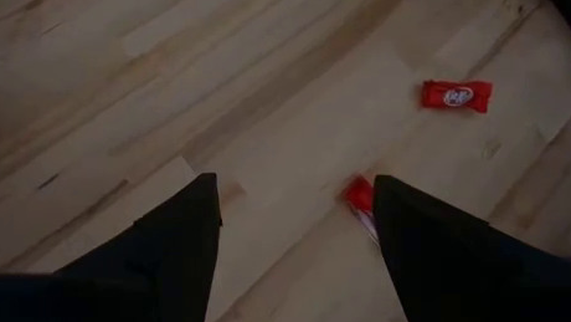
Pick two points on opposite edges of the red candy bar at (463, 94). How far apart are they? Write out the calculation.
True size ~ 7.6 cm
Edge pixels: (422, 91), (489, 97)
Apparent size = sqrt((489 - 422)**2 + (97 - 91)**2) = 67 px
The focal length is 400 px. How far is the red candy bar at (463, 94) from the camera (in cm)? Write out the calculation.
Distance = focal length * true size / apparent size = 400 * 7.6 / 67 = 45.4 cm
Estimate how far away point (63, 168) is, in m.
0.338
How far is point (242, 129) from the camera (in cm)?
39.1
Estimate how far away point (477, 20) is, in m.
0.512
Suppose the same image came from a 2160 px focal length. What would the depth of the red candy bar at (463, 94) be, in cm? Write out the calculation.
Distance = focal length * true size / apparent size = 2160 * 7.6 / 67 = 245.0 cm
